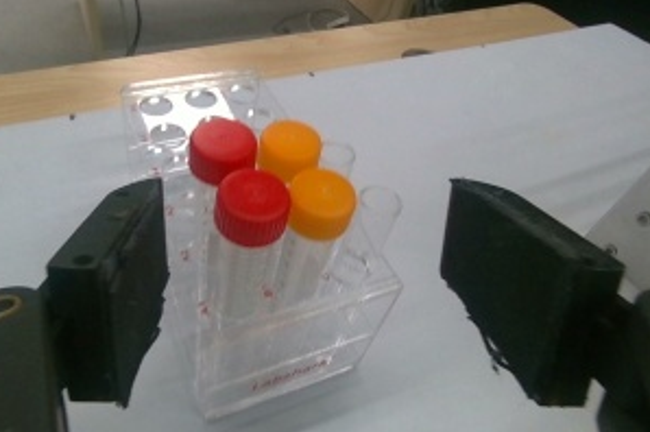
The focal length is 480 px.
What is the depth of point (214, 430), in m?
0.206
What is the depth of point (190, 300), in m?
0.171
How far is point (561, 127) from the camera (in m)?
0.391
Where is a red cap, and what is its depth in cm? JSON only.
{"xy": [251, 197], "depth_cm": 12.7}
